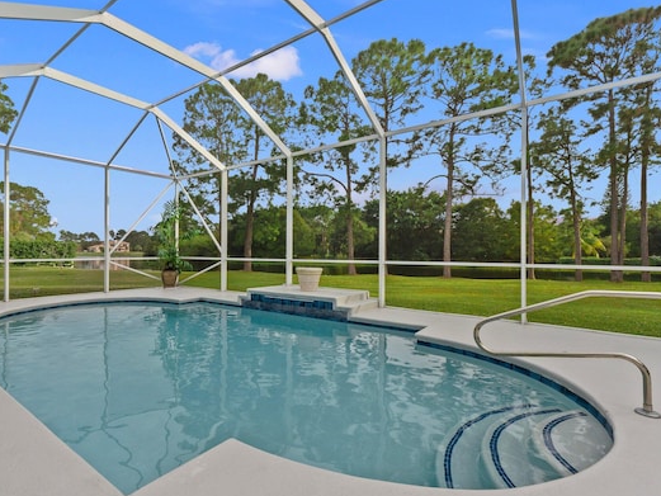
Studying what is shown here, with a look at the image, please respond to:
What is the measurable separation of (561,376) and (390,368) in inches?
61.6

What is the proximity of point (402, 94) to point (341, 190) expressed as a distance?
4.16m

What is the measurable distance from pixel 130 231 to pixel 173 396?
297 inches

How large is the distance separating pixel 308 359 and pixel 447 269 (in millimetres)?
11266

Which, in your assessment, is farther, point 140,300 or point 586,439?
point 140,300

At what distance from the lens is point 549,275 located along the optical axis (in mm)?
14366

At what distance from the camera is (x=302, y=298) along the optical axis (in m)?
7.16

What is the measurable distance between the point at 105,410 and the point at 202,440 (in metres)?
1.00

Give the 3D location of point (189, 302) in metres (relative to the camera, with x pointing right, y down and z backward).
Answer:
(-3.27, 1.26, -8.24)

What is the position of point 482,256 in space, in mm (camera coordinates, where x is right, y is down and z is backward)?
(5701, 338, -14455)

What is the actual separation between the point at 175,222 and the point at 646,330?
1135cm

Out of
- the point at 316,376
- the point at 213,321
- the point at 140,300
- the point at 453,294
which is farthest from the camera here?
the point at 453,294

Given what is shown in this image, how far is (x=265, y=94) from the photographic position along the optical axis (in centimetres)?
1301

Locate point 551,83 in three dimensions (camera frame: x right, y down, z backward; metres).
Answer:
(6.82, -5.15, -12.08)

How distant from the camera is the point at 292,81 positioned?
11.5 meters

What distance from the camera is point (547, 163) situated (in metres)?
13.0

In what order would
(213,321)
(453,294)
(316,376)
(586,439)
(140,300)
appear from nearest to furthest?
1. (586,439)
2. (316,376)
3. (213,321)
4. (140,300)
5. (453,294)

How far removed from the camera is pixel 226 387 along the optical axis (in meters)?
3.48

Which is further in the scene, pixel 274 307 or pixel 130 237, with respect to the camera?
pixel 130 237

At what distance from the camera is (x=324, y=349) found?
490cm

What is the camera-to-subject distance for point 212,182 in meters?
13.9

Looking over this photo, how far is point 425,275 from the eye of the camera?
15.3 metres
